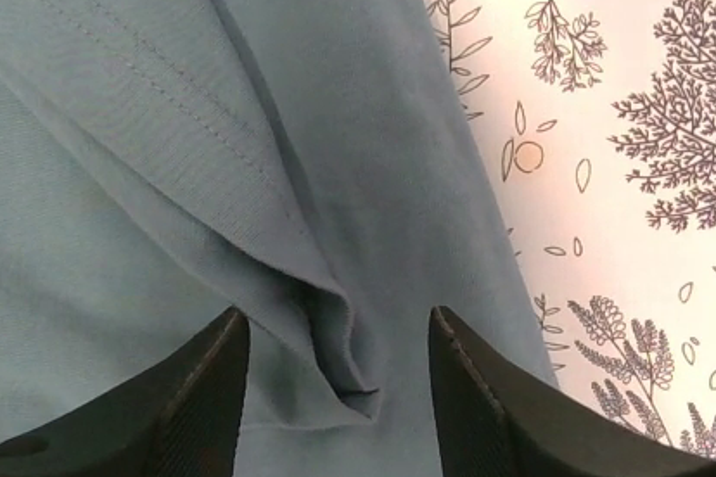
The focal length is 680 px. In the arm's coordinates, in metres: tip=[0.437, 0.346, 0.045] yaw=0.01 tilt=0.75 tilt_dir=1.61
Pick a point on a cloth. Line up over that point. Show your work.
Cloth: pixel (121, 89)
Spot straight below the gripper: (338, 314)
Gap right in the picture ≈ -0.046 m
Gap up in the picture ≈ 0.051 m
Picture right, in the arm's axes = (cos(yaw), sin(yaw)) = (cos(0.01), sin(0.01)) = (1.000, 0.010)
Picture up, in the arm's axes = (-sin(yaw), cos(yaw)) = (-0.010, 1.000)
Move = gap right · picture right + gap up · picture up = -0.046 · (1.000, 0.010) + 0.051 · (-0.010, 1.000) = (-0.047, 0.051) m
New position = tip + move = (0.437, 0.346) + (-0.047, 0.051) = (0.390, 0.397) m
Length of the move = √((-0.047)² + 0.051²) = 0.069 m
Already lined up (within 0.02 m)? 0.069 ≥ 0.02, so no
